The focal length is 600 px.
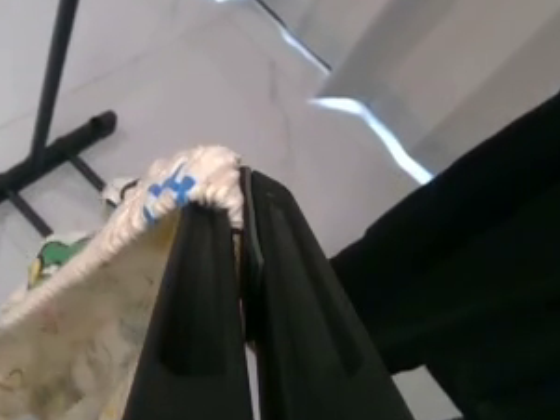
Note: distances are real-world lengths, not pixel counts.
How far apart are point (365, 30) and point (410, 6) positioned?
0.103 meters

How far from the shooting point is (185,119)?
1269 mm

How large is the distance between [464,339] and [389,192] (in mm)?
910

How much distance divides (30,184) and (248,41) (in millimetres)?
684

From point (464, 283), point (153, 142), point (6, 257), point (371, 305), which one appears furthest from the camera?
point (153, 142)

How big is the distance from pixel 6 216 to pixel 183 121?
1.427 feet

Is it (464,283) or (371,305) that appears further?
(371,305)

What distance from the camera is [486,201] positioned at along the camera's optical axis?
21.56 inches

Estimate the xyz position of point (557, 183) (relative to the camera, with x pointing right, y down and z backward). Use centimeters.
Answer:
(20.7, -2.0, -49.5)

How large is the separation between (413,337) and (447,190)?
142 mm

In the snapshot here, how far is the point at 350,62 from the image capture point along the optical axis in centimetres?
145.0

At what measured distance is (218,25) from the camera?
1.462 metres

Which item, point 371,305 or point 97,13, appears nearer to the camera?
point 371,305

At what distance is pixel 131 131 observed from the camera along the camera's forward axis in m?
1.192

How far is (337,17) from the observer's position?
4.862ft

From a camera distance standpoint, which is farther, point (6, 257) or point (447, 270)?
point (6, 257)

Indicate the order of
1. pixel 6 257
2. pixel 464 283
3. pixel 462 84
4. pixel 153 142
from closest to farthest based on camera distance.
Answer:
pixel 464 283
pixel 6 257
pixel 153 142
pixel 462 84

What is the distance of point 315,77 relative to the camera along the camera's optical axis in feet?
4.989

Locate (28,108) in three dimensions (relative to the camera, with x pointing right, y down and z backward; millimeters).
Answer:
(-482, -195, -1103)

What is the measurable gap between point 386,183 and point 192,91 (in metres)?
0.492

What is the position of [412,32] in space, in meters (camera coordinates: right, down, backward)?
(0.285, -0.393, -1.398)

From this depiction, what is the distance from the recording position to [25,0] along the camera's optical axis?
4.015 feet

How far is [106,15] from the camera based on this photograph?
1.312 metres
